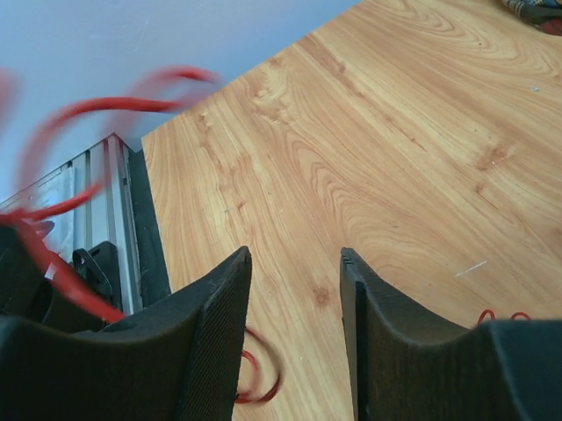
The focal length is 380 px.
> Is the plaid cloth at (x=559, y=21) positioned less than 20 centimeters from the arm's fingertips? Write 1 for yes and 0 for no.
0
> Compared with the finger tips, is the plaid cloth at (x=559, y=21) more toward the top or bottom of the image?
top
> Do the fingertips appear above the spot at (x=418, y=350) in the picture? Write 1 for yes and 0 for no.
1
